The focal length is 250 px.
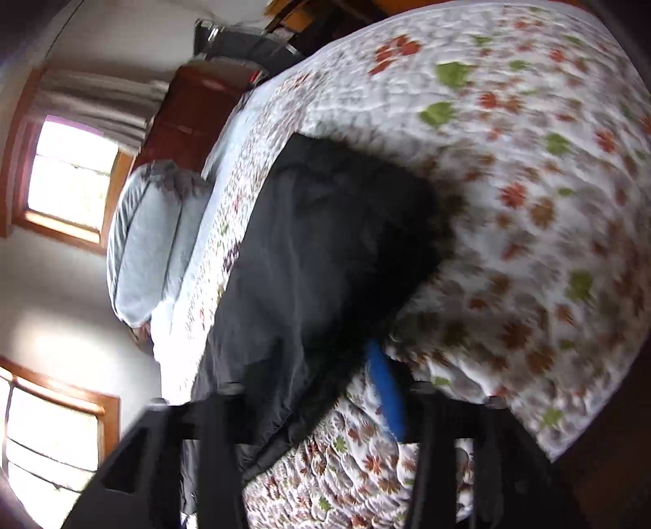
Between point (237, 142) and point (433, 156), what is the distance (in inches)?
33.25

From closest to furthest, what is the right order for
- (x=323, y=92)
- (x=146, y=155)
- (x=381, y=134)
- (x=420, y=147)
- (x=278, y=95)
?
1. (x=420, y=147)
2. (x=381, y=134)
3. (x=323, y=92)
4. (x=278, y=95)
5. (x=146, y=155)

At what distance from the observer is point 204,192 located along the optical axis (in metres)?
0.904

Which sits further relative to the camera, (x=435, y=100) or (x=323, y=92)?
(x=323, y=92)

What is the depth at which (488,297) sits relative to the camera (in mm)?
95

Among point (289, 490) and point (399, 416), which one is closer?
point (399, 416)

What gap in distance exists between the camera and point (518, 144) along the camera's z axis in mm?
79

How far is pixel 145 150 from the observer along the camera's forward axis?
1341 mm

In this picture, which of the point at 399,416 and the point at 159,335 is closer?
the point at 399,416

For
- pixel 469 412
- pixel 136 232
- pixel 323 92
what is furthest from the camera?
pixel 136 232

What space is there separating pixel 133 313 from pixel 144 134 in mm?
1305

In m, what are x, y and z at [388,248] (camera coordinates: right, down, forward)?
(0.030, -0.014, 0.118)

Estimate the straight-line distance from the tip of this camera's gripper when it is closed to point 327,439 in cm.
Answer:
8.4

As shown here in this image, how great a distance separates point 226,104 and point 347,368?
192.8 centimetres

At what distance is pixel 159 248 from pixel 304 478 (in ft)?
3.449

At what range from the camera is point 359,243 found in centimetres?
12.6

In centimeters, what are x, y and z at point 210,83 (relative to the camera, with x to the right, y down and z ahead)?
(-82.8, -139.6, 124.4)

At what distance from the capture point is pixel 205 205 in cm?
91.8

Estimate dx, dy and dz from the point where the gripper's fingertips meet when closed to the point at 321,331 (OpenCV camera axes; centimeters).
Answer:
(-0.3, -0.6, 0.9)

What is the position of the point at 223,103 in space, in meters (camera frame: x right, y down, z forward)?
(-0.729, -1.251, 1.367)

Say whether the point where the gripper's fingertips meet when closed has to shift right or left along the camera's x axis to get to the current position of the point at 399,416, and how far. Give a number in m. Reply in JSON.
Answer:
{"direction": "right", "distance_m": 0.024}

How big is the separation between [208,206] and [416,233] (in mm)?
957

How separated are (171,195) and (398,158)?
3.292ft

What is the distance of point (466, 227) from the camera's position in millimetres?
105

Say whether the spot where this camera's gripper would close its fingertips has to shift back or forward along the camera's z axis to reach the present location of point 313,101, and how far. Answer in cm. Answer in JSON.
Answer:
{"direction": "forward", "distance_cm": 14.4}

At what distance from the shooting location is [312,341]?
0.465 feet

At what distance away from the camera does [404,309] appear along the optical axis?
0.433 feet
